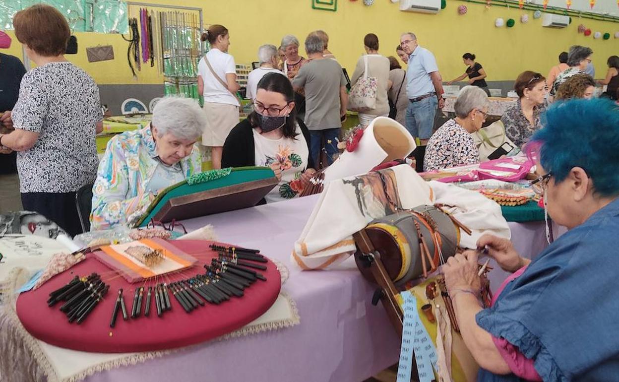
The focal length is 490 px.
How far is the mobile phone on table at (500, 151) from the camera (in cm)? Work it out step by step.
Opposite edges: (489, 160), (509, 143)
Real size ≈ 18.8 cm
Size in pixels = √((509 − 489)² + (160 − 143)²) = 26 px
Distance from the camera = focal length × real size ÷ size in pixels = 490 × 18.8 ÷ 26 = 354.3 cm
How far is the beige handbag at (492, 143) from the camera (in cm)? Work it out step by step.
Opposite edges: (479, 159), (513, 143)
Real size ≈ 27.1 cm
Size in pixels = √((513 − 479)² + (159 − 143)²) = 38 px
Distance from the camera = focal length × real size ÷ size in pixels = 490 × 27.1 ÷ 38 = 349.4 cm
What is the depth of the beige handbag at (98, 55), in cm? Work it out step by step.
Opposite edges: (86, 55), (114, 51)
Real size ≈ 27.0 cm
Size in pixels = √((114 − 86)² + (55 − 51)²) = 28 px
Distance from the camera = focal length × real size ÷ size in pixels = 490 × 27.0 ÷ 28 = 472.5 cm
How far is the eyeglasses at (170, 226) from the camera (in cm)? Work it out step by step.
Opposite edges: (149, 223), (187, 232)
Real size ≈ 14.1 cm
Size in pixels = √((187 − 149)² + (232 − 223)²) = 39 px
Distance from the camera = focal length × real size ÷ size in pixels = 490 × 14.1 ÷ 39 = 177.2 cm
